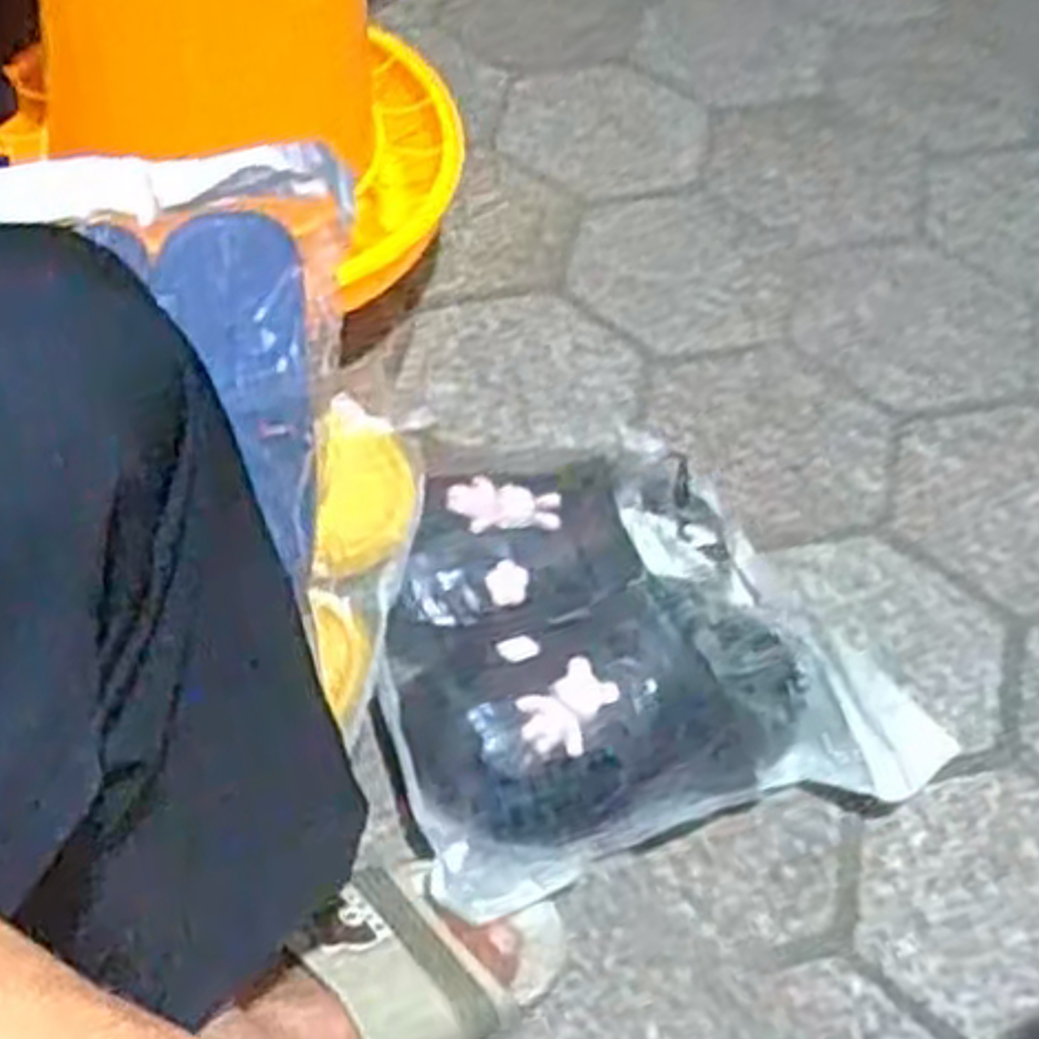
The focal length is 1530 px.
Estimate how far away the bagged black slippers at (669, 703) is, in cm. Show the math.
Edge pixels: (387, 738), (954, 738)
Physical size ≈ 32.4 cm
Apparent size = 954 - 387 = 567 px
Depth = focal length × physical size / apparent size = 1530 × 32.4 / 567 = 87.4 cm
